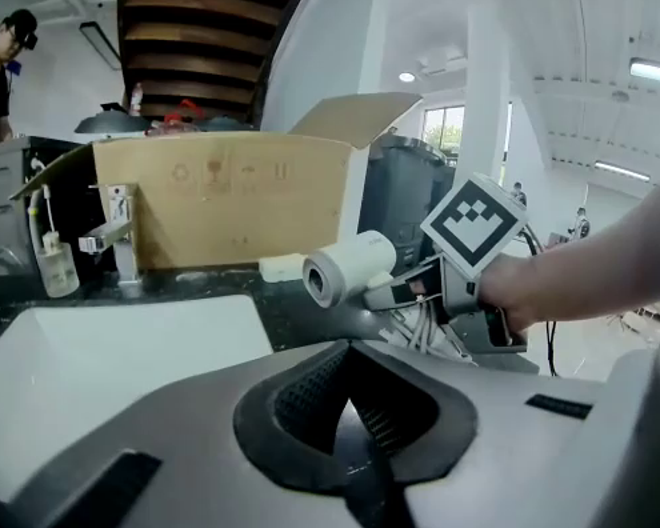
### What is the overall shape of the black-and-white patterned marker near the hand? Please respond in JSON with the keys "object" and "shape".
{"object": "patterned marker", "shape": "square"}

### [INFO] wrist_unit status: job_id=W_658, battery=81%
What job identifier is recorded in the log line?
W_658

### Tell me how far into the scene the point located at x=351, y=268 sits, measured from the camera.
0.227m

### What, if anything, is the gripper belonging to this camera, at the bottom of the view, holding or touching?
It does not appear to be holding any object.

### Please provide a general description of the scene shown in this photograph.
The photograph shows an indoor space with white walls, where a dark countertop holds a white basin, a cardboard container and various other items. A person's arm reaches in from the right, and a wooden staircase is visible in the background. Ceiling lights and a window can also be seen farther away.

